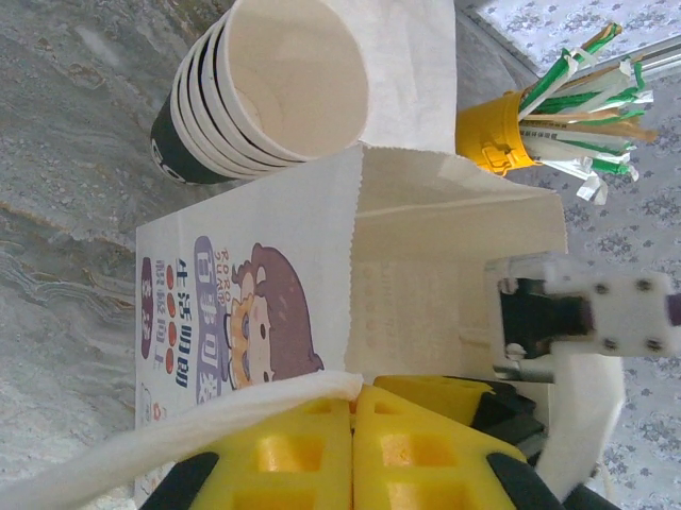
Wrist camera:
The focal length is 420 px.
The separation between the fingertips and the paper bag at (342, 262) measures 37mm.
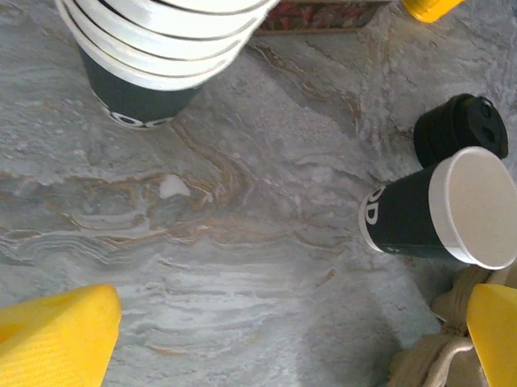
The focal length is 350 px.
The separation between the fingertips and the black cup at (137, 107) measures 158mm.
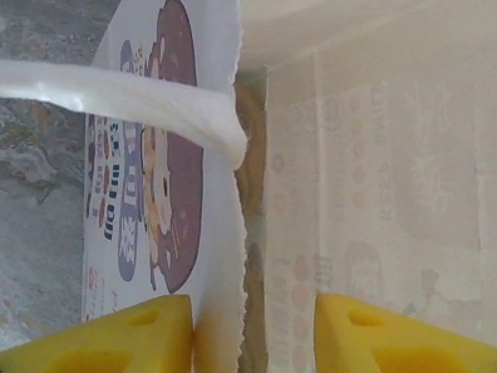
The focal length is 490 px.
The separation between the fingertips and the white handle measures 43mm.
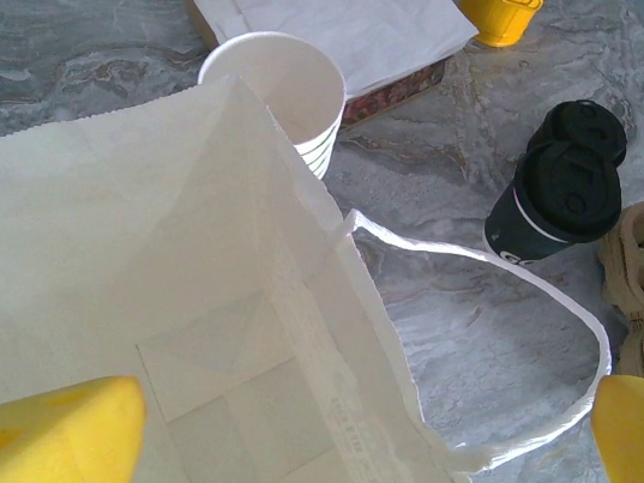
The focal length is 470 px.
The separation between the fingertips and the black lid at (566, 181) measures 322mm.
